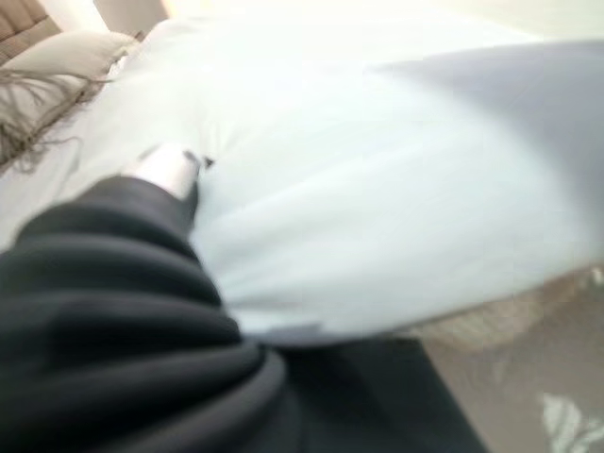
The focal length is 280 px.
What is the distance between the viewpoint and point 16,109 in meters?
0.731

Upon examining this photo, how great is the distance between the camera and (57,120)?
818mm

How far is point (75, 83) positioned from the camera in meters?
0.912

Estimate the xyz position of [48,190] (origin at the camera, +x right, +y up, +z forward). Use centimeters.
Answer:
(-45.0, 7.6, 55.1)

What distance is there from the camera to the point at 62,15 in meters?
1.583

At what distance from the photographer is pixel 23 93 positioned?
2.500ft

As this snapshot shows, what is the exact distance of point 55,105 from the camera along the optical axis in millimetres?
820

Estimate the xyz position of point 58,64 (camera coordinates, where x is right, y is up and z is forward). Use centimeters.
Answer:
(-74.5, 55.8, 94.4)

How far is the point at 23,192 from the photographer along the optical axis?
573mm

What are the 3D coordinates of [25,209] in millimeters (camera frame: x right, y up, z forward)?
(-476, 37, 526)

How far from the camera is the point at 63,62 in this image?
3.163ft

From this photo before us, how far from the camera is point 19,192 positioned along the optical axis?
0.577 metres

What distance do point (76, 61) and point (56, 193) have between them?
2.506ft
